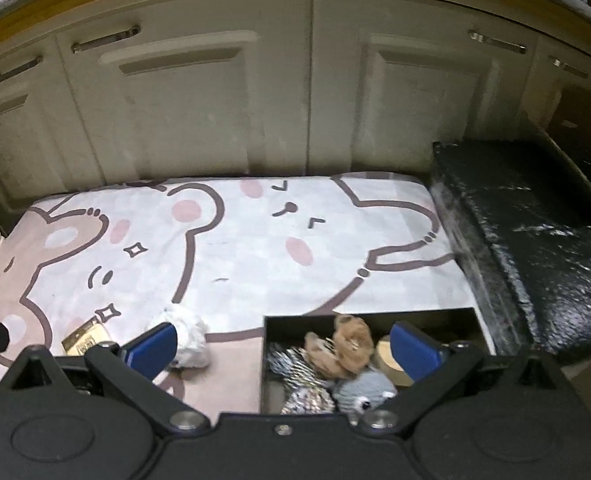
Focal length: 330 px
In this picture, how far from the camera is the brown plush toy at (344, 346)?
Roughly 260 mm

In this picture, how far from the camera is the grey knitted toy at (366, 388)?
Roughly 255 mm

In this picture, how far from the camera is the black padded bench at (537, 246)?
Roughly 319 mm

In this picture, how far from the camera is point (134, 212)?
Roughly 478 mm

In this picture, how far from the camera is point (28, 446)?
Roughly 35 mm

